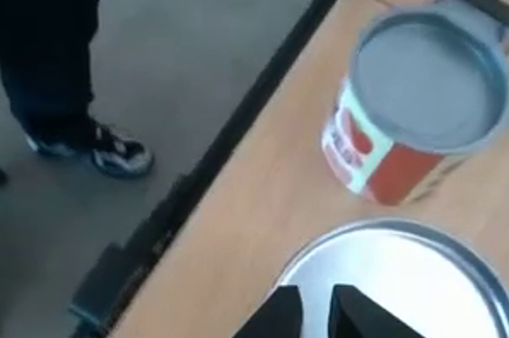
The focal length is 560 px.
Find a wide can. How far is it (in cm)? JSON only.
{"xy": [421, 113], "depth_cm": 20.4}
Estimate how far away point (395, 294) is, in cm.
14.3
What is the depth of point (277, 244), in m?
0.235
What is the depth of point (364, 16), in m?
0.282
